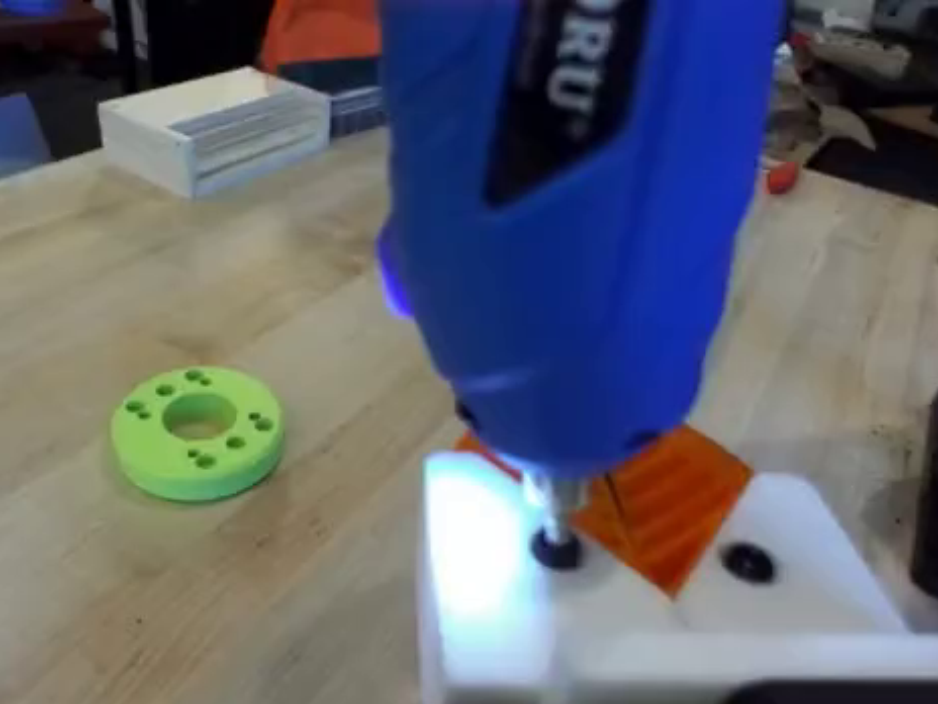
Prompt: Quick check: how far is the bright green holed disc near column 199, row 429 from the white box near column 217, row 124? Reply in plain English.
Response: ~13.6in

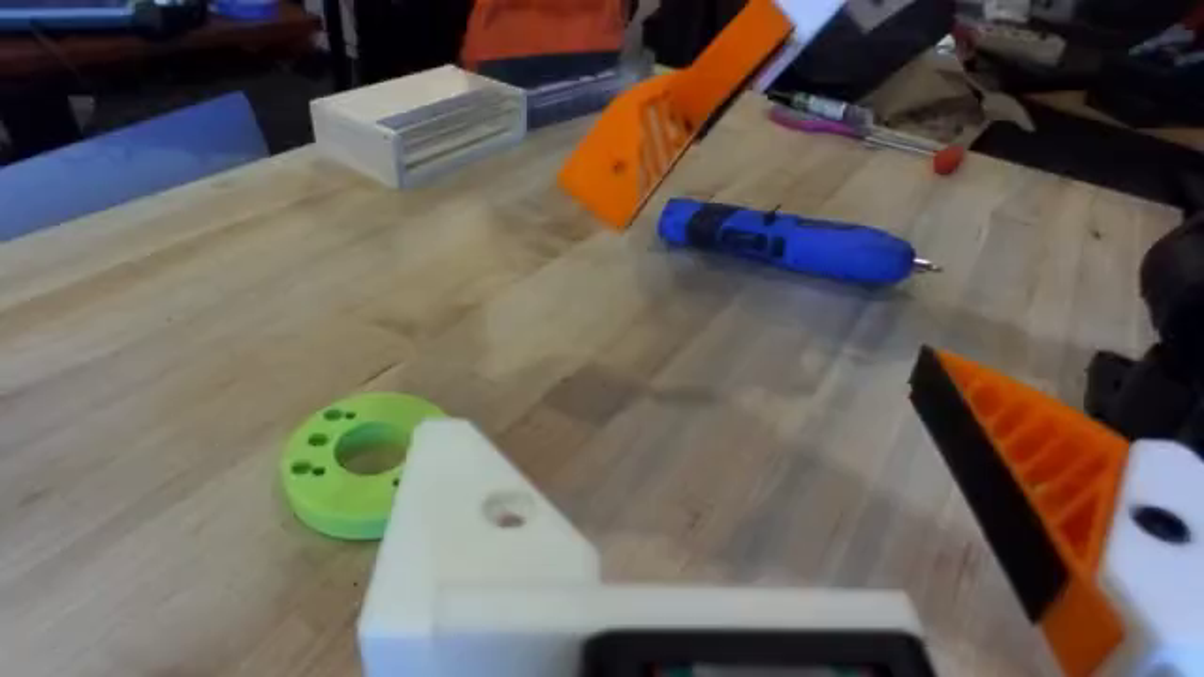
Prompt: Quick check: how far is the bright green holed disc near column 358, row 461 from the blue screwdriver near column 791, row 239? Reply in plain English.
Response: ~14.3in

